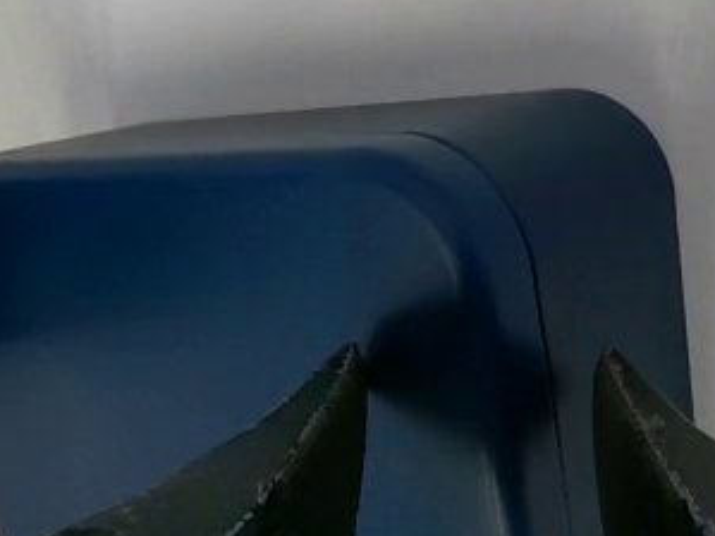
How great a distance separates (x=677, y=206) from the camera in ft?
0.57

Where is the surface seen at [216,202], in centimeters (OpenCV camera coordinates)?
(-2.4, -1.1, 16.6)

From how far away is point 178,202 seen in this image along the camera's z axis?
17.4 cm

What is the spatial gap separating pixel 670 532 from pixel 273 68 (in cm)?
18.2

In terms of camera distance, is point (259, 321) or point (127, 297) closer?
point (259, 321)

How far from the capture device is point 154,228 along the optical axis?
182 mm

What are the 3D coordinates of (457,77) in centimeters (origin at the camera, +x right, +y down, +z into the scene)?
(2.2, -4.1, 20.1)

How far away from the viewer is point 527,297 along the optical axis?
138 millimetres

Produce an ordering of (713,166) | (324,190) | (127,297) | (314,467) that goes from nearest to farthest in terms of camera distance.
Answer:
(314,467)
(324,190)
(713,166)
(127,297)

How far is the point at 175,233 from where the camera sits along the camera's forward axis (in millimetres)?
178

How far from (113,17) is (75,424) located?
0.12m

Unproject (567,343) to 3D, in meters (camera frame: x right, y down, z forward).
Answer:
(0.033, 0.012, 0.144)

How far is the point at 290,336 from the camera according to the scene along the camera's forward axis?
0.16 meters

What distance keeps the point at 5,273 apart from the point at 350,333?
10.7cm

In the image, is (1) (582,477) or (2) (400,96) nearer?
(1) (582,477)

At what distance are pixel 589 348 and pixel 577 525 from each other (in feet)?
0.09

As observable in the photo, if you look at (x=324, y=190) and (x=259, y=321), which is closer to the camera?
(x=324, y=190)

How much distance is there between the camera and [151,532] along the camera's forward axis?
80 mm

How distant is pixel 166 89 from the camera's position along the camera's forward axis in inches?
10.64

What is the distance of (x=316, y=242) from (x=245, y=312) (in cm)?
2.6

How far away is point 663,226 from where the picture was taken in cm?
17.0

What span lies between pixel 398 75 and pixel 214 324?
2.86 inches

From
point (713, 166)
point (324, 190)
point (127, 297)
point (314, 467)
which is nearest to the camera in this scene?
point (314, 467)
